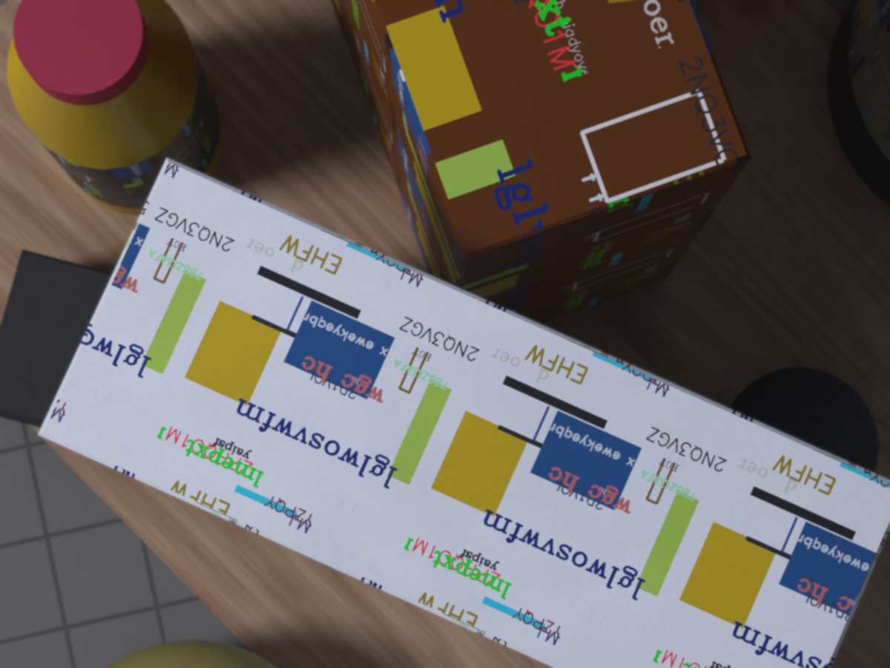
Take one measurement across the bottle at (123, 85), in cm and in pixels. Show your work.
Real size ≈ 4.4 cm
Edge pixels: (33, 131), (194, 50)
Apparent size = √((194 - 33)² + (131 - 50)²) = 180 px
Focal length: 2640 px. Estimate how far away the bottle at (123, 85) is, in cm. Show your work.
Depth = focal length × real size / apparent size = 2640 × 4.4 / 180 = 64.5 cm
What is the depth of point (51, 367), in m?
0.69
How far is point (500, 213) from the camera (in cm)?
53.8
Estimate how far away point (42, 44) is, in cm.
61.0
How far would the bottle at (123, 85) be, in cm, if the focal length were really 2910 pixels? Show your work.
Depth = focal length × real size / apparent size = 2910 × 4.4 / 180 = 71.1 cm
